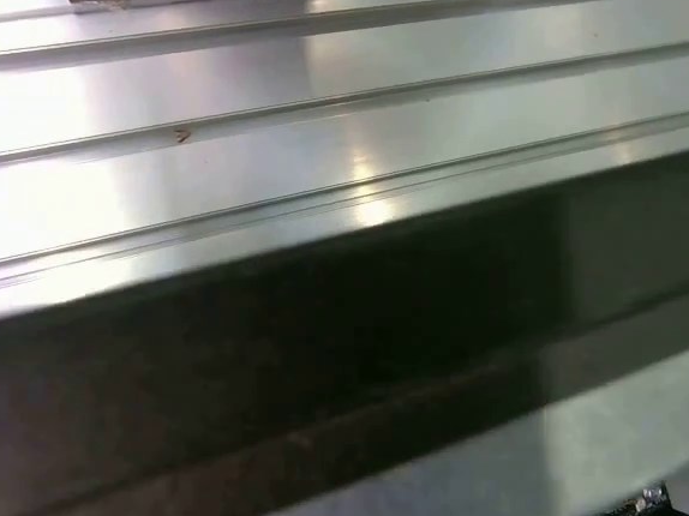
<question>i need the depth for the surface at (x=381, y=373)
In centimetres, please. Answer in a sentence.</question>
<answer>The surface at (x=381, y=373) has a depth from the camera of 17.3cm.</answer>
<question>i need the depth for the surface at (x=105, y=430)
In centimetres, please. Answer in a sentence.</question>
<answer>The surface at (x=105, y=430) has a depth from the camera of 13.4cm.</answer>
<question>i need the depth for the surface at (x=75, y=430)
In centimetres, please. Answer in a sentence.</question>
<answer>The surface at (x=75, y=430) has a depth from the camera of 12.7cm.</answer>
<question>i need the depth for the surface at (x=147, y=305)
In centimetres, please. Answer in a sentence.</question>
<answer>The surface at (x=147, y=305) has a depth from the camera of 14.3cm.</answer>
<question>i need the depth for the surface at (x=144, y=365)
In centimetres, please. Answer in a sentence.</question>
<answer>The surface at (x=144, y=365) has a depth from the camera of 14.9cm.</answer>
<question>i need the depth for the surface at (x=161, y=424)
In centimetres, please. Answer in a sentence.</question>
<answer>The surface at (x=161, y=424) has a depth from the camera of 14.8cm.</answer>
